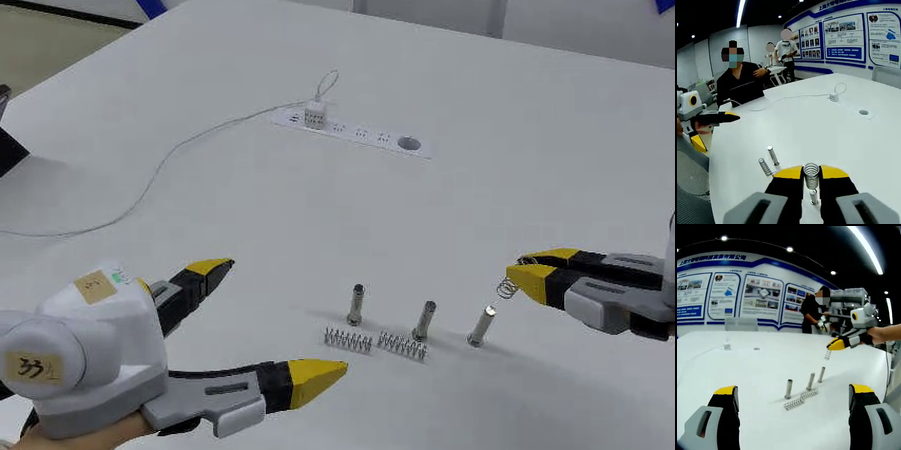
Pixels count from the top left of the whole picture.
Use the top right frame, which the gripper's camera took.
In this image, the depth of the pin at x=814, y=196 is roughly 14.4 cm.
The spot at x=809, y=45 appears at a camera distance of 306.7 cm.
The estimated depth of the spot at x=890, y=100 from the camera is 45.1 cm.
The distance from the camera to the spot at x=824, y=119 is 41.2 cm.
In camera coordinates, the spot at x=888, y=75 has a depth of 68.4 cm.
